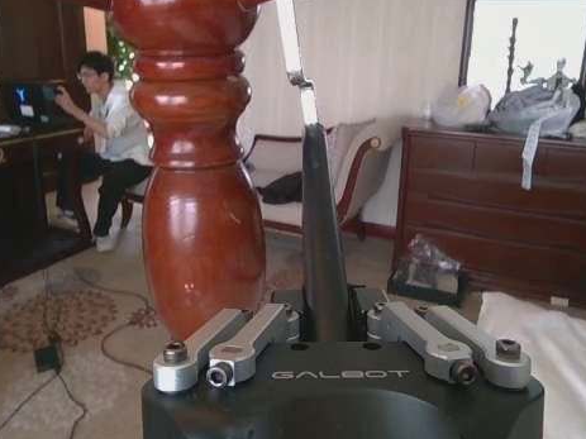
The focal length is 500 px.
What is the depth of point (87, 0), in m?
0.266
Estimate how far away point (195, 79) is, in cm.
28.4
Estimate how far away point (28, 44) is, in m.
3.892
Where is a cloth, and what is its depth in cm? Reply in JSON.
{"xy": [125, 143], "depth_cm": 336.0}
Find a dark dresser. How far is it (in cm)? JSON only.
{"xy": [542, 242], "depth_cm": 269.5}
